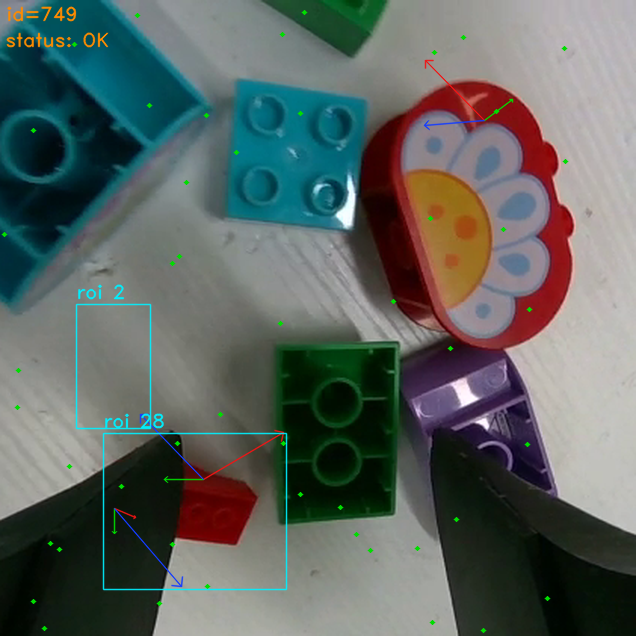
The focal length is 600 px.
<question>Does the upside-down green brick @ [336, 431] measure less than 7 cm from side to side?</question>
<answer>Yep</answer>
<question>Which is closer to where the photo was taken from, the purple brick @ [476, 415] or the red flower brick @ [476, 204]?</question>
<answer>The red flower brick</answer>
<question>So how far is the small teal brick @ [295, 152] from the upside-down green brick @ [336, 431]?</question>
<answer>7.0 cm</answer>
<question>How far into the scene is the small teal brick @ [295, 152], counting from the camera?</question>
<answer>13.9 cm</answer>
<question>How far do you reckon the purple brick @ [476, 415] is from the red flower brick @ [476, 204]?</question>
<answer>5.6 cm</answer>
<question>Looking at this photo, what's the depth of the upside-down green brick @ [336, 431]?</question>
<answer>15.6 cm</answer>
